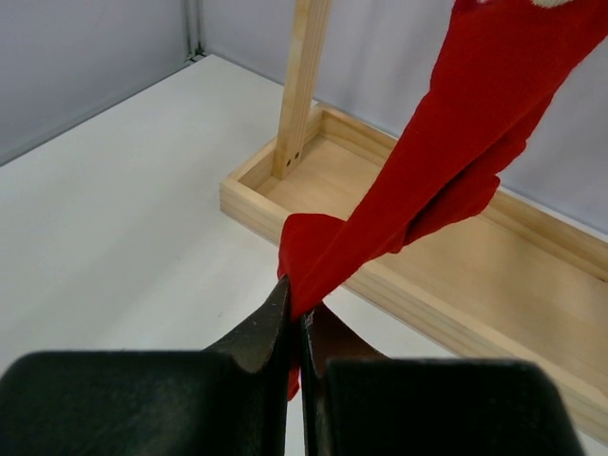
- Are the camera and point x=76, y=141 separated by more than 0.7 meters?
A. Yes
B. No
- B
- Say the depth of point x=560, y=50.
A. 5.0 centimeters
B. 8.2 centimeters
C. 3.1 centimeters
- B
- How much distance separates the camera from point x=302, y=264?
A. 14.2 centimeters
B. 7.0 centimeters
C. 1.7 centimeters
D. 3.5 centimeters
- A
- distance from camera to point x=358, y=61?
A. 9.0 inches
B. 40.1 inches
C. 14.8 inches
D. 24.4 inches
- D
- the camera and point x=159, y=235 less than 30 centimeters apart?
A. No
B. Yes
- A
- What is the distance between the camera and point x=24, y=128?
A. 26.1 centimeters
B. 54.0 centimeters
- B
